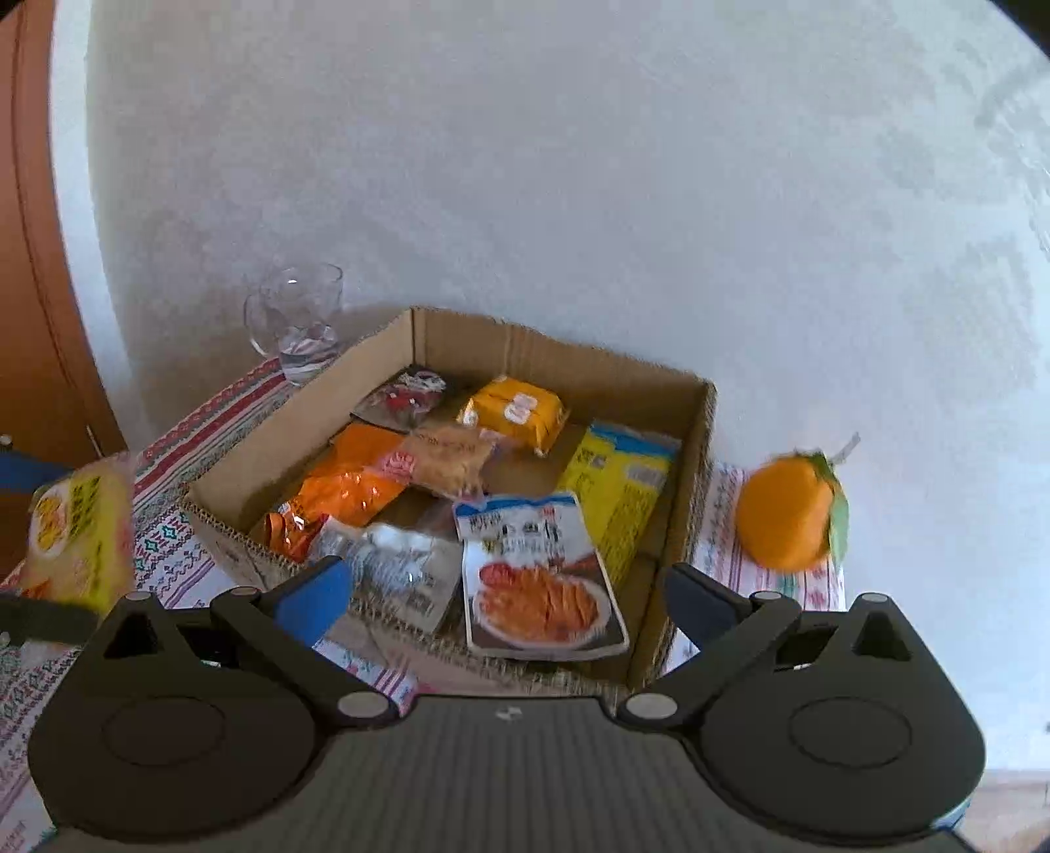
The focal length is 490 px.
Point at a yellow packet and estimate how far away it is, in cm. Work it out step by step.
Pixel: (617, 469)
Endpoints: (560, 479), (649, 516)
Apparent span = sqrt((649 - 560)^2 + (516 - 479)^2) = 96 px
Physical span ≈ 6.3 cm
Distance = focal length * physical span / apparent span = 490 * 6.3 / 96 = 32.2 cm
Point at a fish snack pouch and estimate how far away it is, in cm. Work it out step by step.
Pixel: (526, 413)
Endpoints: (473, 394), (561, 430)
Apparent span = sqrt((561 - 473)^2 + (430 - 394)^2) = 95 px
Physical span ≈ 6.9 cm
Distance = focal length * physical span / apparent span = 490 * 6.9 / 95 = 35.6 cm
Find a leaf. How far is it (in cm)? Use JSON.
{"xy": [840, 508], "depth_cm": 26.4}
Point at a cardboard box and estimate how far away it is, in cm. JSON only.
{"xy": [599, 383], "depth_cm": 36.7}
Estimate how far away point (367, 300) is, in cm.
44.0
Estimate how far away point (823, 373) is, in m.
0.309
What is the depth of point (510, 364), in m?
0.388
